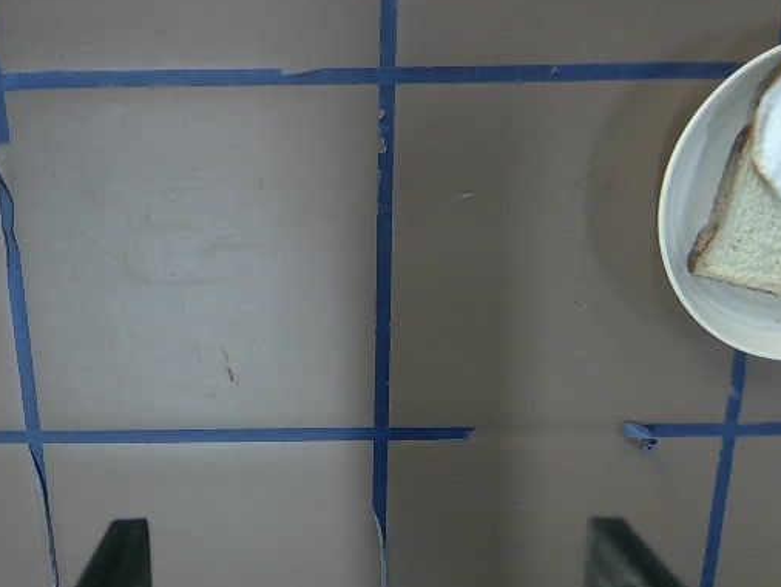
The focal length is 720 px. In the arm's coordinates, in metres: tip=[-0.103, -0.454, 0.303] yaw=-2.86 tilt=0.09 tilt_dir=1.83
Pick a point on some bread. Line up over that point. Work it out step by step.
Bread: pixel (746, 244)
Spot straight below the gripper: (329, 269)
Gap right in the picture ≈ 0.256 m
Gap up in the picture ≈ 0.015 m
Picture right, in the arm's axes = (cos(yaw), sin(yaw)) = (cos(-2.86), sin(-2.86)) = (-0.961, -0.278)
Picture up, in the arm's axes = (-sin(yaw), cos(yaw)) = (0.278, -0.961)
Move = gap right * picture right + gap up * picture up = 0.256 * (-0.961, -0.278) + 0.015 * (0.278, -0.961) = (-0.242, -0.086) m
Goal = tip + move = (-0.103, -0.454) + (-0.242, -0.086) = (-0.345, -0.540) m
Length of the move = sqrt((-0.242)^2 + (-0.086)^2) = 0.257 m
Already lined up (within 0.02 m)? 0.257 >= 0.02, so no
